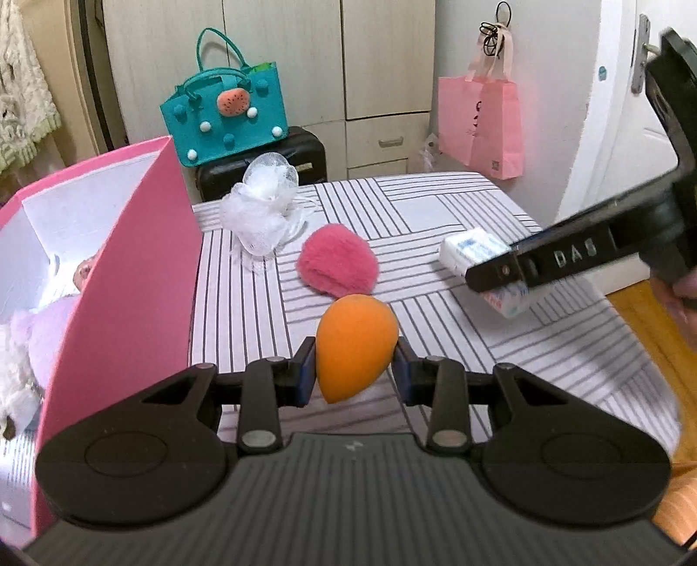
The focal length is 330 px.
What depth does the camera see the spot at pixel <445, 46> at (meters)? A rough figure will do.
0.91
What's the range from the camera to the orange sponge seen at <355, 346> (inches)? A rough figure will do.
5
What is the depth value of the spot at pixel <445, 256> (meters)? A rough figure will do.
0.23
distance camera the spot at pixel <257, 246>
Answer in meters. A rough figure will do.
0.26
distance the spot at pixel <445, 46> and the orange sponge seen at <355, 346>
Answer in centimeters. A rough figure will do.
117
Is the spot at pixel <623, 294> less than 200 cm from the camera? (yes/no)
yes
